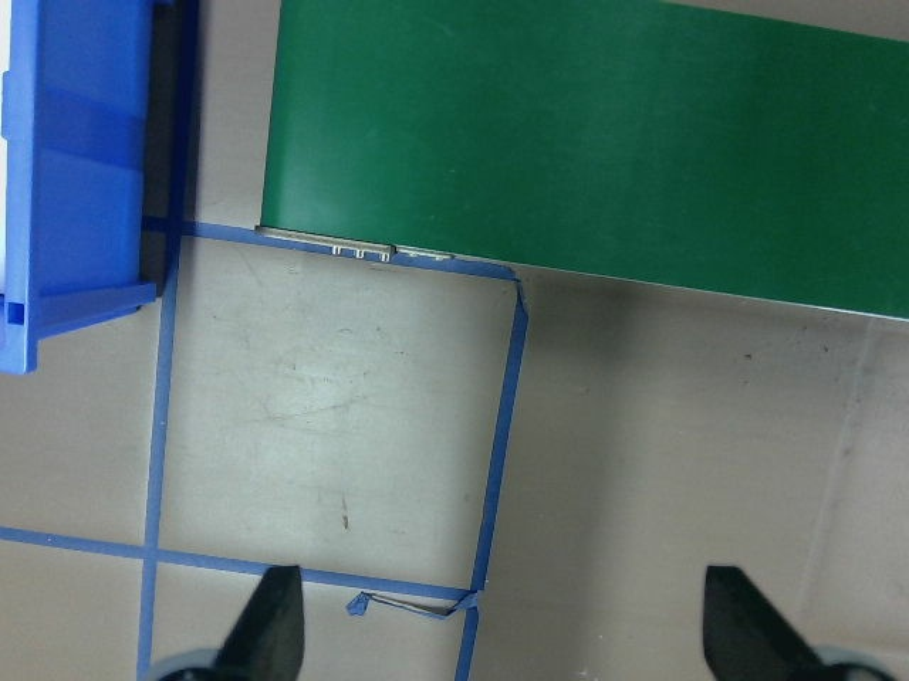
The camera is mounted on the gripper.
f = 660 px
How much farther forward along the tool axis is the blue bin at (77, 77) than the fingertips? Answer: About 201 mm
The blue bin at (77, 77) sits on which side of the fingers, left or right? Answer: Left
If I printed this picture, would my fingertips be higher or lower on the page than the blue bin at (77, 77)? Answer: Lower
